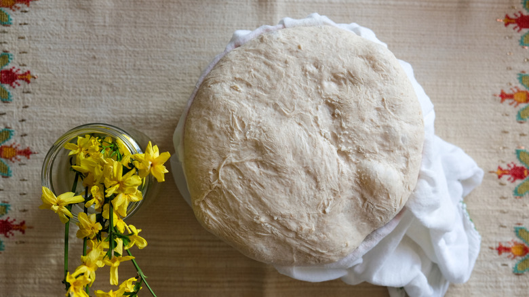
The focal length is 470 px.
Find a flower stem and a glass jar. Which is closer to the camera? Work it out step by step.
Flower stem: pixel (68, 230), depth ~ 37.5 cm
Glass jar: pixel (66, 177), depth ~ 43.6 cm
Comparison: 37.5 < 43.6
Closer to the camera: flower stem
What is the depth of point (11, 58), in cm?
57.1
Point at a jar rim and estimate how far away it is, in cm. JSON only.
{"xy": [83, 132], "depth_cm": 43.4}
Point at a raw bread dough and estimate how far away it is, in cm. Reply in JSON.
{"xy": [302, 144], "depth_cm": 41.0}
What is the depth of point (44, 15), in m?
0.572
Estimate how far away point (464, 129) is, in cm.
59.5
